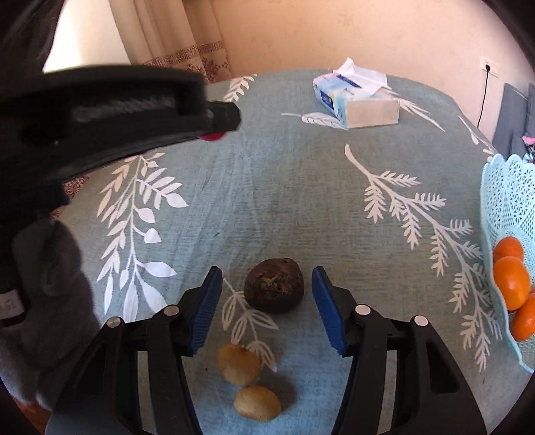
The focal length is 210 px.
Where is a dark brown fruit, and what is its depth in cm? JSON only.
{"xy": [274, 284], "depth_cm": 12.2}
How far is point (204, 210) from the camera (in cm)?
20.3
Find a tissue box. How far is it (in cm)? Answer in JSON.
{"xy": [350, 103], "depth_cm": 21.3}
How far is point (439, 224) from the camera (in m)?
0.137
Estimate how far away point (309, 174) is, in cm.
20.3
